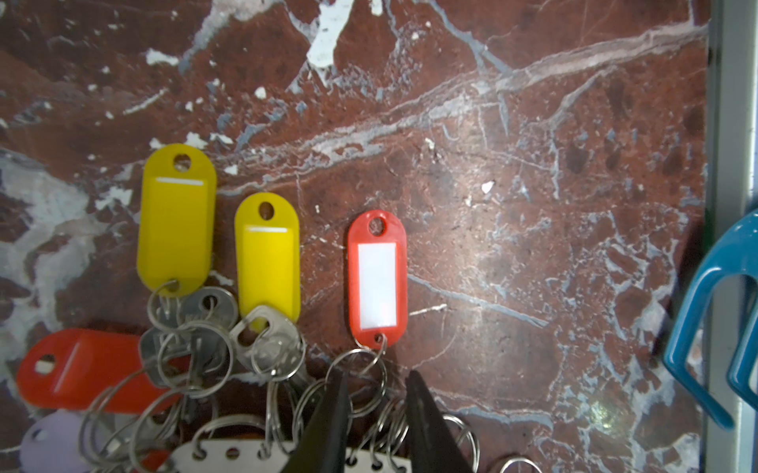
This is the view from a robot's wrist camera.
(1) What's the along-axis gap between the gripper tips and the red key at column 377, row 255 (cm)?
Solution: 2.3 cm
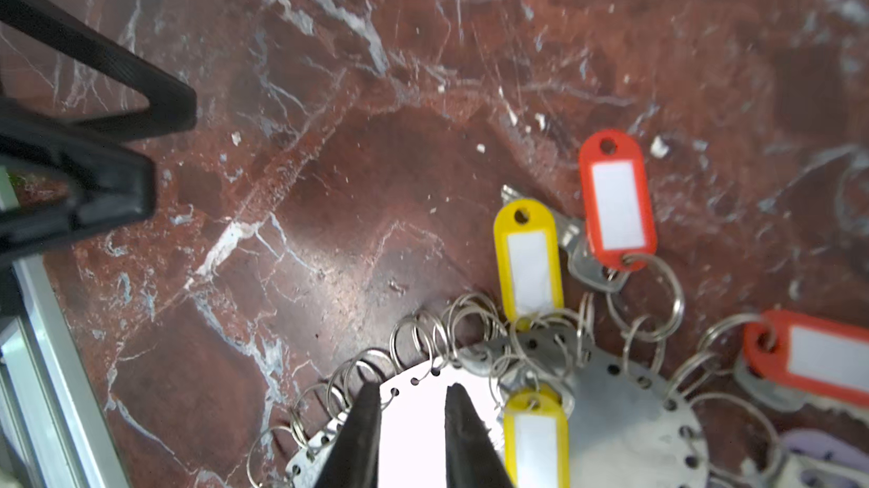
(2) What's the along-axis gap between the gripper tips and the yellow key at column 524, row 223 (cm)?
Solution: 5.5 cm
